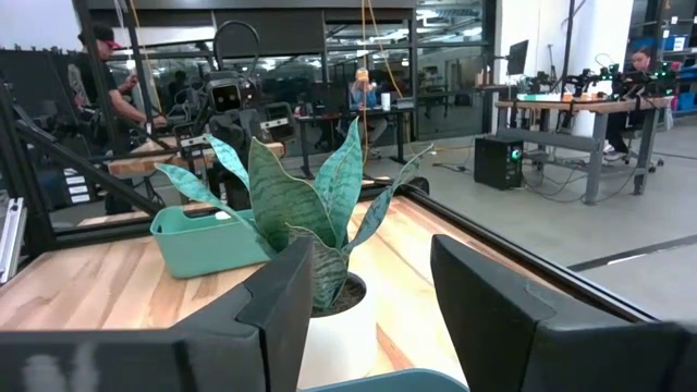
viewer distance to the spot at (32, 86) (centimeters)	173.3
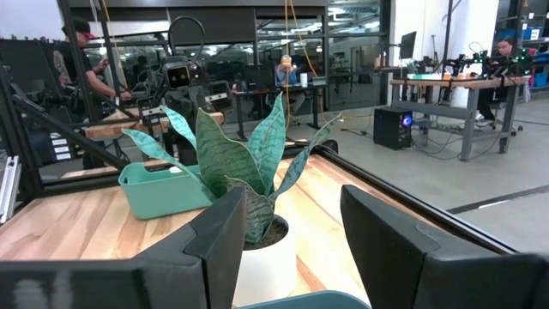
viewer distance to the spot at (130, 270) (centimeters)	3.6
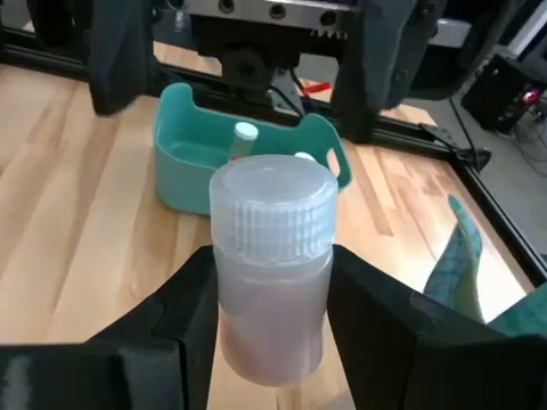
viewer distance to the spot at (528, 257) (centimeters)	51.0
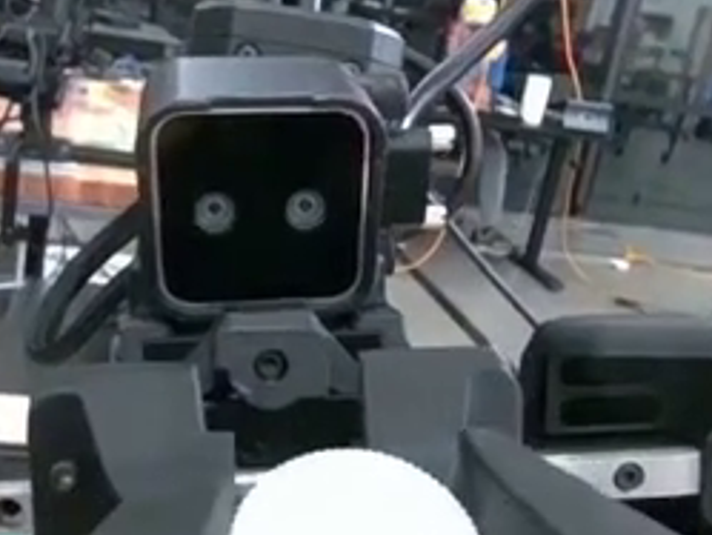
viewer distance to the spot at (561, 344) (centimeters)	18.3
